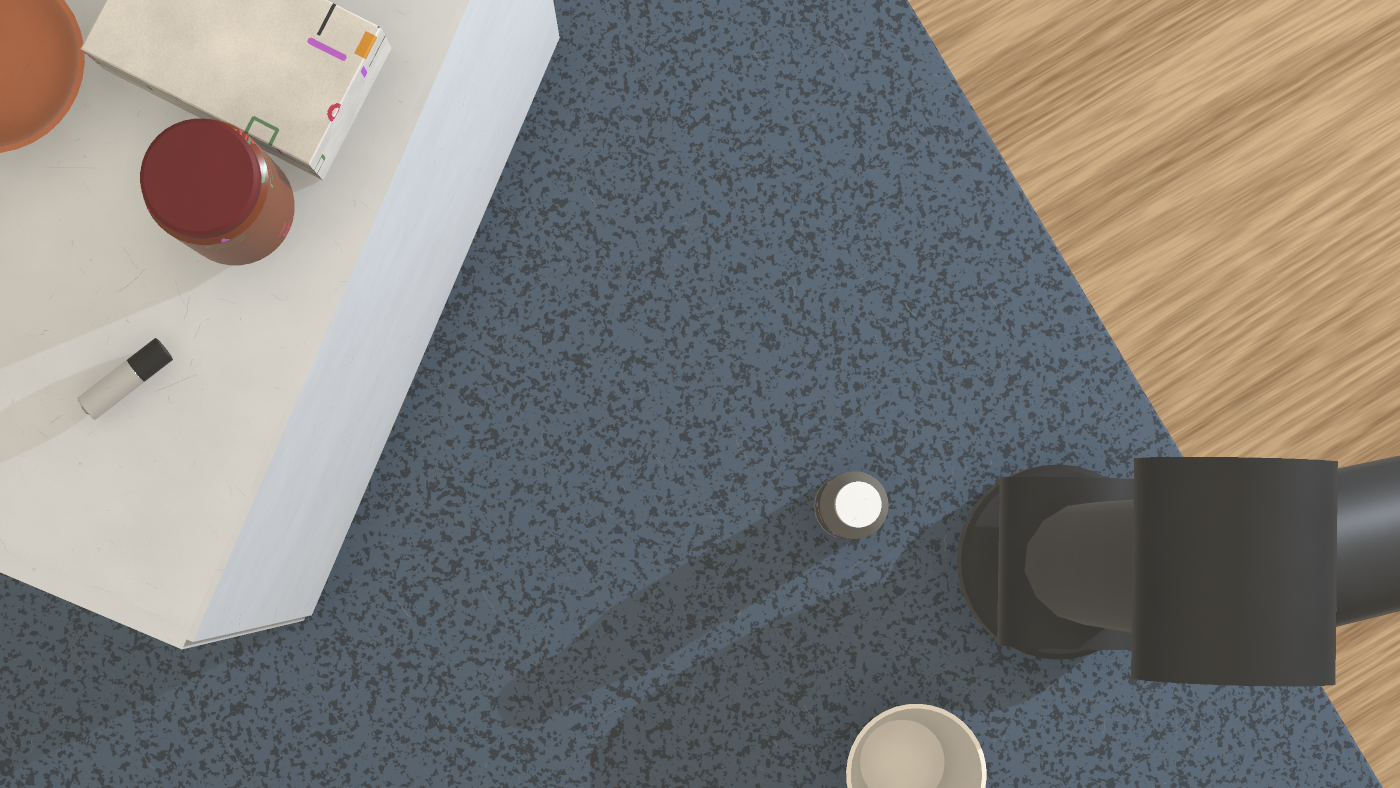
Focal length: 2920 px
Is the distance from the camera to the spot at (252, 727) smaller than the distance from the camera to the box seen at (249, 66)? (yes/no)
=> no
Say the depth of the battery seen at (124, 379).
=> Roughly 4.8 feet from the viewpoint.
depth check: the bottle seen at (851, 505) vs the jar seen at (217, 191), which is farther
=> My answer is the bottle.
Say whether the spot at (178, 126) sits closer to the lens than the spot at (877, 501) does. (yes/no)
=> yes
